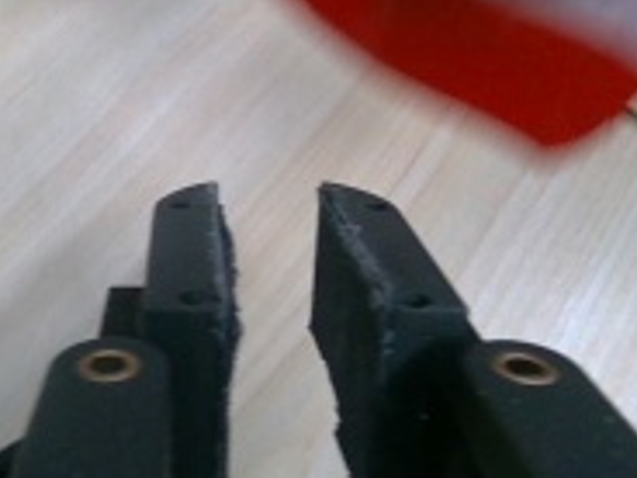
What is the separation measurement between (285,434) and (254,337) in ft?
0.066

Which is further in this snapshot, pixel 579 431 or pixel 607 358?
pixel 607 358

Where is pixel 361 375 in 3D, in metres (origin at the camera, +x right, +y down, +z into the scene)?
(0.004, 0.015, 0.086)

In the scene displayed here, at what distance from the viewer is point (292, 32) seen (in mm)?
187

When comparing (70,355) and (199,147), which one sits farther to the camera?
(199,147)

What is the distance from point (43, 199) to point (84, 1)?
53mm

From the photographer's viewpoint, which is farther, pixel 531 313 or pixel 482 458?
pixel 531 313

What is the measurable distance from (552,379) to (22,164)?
0.121 meters

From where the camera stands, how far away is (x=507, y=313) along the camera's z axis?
17.5 centimetres

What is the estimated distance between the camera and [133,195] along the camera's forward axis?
0.160 metres

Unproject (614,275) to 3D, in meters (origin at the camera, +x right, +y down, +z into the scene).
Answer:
(0.067, 0.008, 0.187)

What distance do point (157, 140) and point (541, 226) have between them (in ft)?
0.303

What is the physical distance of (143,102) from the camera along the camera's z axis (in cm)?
16.8

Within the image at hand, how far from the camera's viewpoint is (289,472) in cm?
14.9

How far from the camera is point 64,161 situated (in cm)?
15.8

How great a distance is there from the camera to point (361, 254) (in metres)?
0.090

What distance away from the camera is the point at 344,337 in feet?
0.307

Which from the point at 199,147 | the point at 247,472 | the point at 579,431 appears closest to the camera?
the point at 579,431

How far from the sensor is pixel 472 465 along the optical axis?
7.4 cm

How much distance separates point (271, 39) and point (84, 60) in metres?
0.046

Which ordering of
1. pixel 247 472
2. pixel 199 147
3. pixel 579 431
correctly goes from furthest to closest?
pixel 199 147 > pixel 247 472 > pixel 579 431

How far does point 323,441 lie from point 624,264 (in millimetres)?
86

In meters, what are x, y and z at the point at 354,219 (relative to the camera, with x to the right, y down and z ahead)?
(0.004, -0.003, 0.101)
